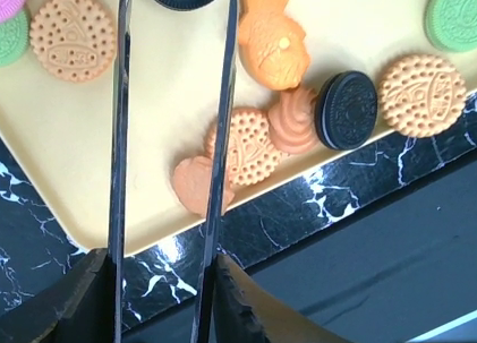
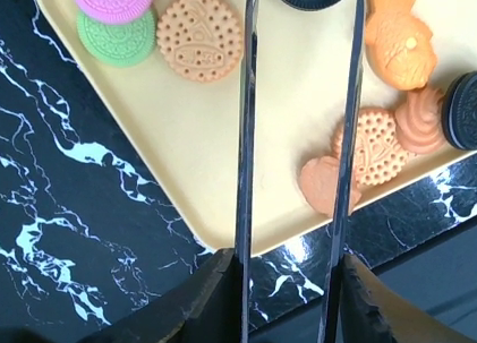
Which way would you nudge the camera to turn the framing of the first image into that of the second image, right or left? left
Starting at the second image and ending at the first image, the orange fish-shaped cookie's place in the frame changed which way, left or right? left
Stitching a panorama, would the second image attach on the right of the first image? no
